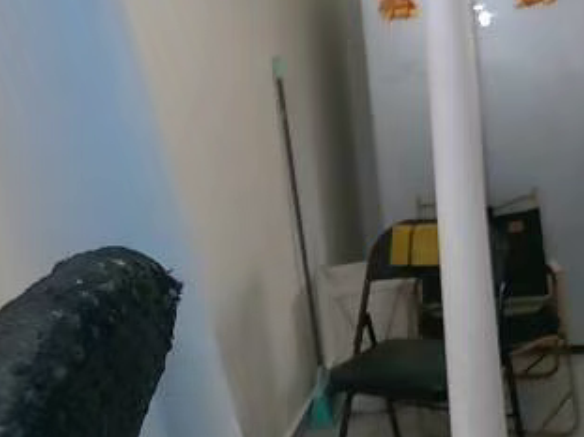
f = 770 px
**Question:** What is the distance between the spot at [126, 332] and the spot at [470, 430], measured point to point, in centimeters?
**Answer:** Around 50 centimeters.

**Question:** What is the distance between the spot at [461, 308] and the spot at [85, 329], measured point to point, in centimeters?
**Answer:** Around 49 centimeters.

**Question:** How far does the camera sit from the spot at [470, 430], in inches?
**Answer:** Around 21 inches.

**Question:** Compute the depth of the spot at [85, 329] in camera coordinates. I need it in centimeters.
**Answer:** Around 8 centimeters.

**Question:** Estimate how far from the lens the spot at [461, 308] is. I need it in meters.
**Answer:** Around 0.54 meters.

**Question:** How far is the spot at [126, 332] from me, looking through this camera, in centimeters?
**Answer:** Around 8 centimeters.

